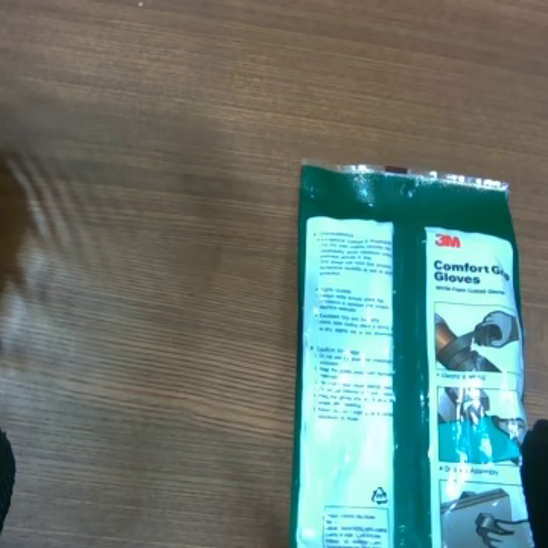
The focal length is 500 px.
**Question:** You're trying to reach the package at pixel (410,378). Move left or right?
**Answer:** right

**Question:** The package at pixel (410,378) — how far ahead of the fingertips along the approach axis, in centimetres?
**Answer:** 14.3

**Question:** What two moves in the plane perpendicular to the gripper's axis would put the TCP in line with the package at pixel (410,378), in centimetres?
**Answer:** 7.5 to the right and 9.4 down

